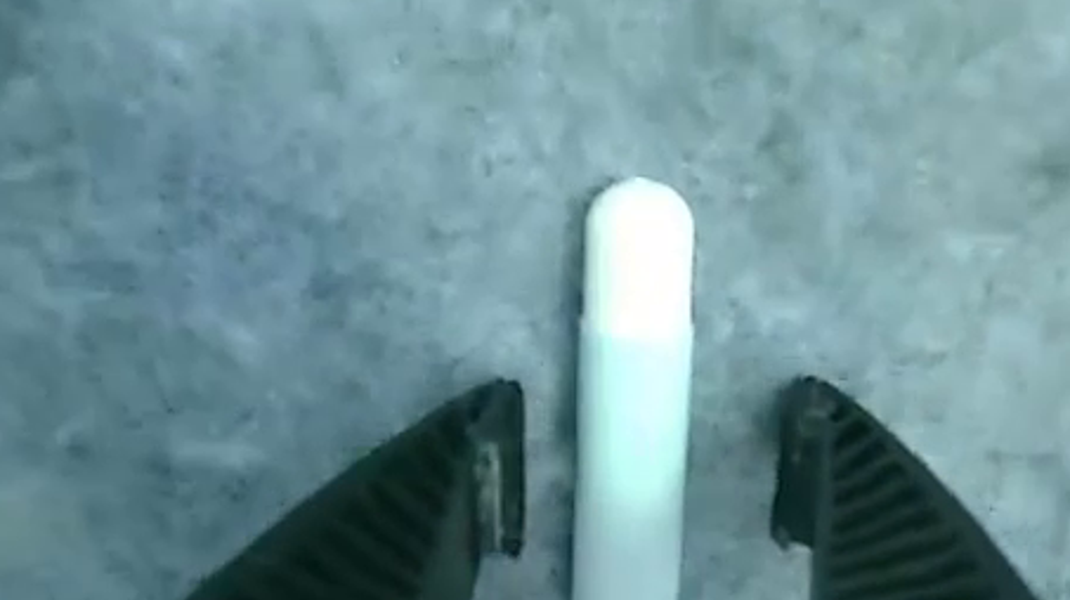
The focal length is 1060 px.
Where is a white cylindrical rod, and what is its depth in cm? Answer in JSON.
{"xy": [638, 227], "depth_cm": 11.1}
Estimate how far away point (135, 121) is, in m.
0.112
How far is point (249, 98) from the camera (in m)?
0.112
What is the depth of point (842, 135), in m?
0.114
